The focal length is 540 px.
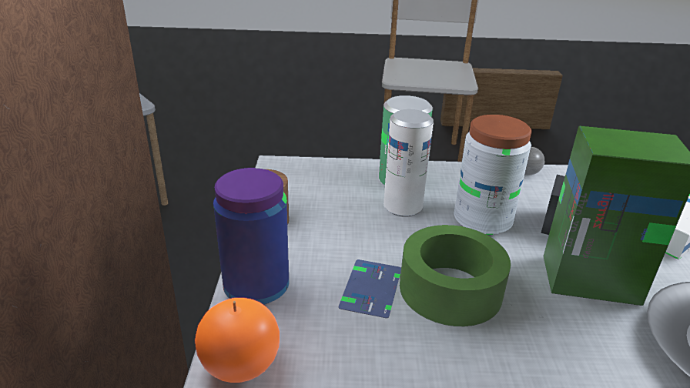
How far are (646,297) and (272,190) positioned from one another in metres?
0.41

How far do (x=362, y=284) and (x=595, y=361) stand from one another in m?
0.24

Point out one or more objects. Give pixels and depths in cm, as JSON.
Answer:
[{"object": "can", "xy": [407, 162], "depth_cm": 67.1}, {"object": "box", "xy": [616, 213], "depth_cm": 53.2}, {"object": "card", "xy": [370, 289], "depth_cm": 59.1}, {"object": "jar", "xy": [492, 173], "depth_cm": 63.6}]

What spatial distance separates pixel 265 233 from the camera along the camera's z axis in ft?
1.69

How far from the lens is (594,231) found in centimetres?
54.6

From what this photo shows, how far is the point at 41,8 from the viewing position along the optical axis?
55.2 centimetres

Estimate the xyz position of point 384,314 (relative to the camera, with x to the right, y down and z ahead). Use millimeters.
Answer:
(41, 124, 558)

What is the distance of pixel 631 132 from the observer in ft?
1.81

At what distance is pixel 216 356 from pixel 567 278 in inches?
14.65

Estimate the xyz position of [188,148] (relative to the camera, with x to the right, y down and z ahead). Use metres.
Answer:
(-0.831, -0.239, 2.871)

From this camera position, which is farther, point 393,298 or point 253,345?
point 393,298

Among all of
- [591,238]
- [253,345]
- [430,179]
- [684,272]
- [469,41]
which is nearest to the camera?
[253,345]

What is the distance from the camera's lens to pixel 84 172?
65.2 cm

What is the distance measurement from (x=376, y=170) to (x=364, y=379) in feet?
1.30

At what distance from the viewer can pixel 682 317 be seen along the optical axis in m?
0.56

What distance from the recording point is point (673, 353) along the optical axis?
0.50m

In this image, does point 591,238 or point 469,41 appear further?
point 469,41

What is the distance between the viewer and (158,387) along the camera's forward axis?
0.95 meters
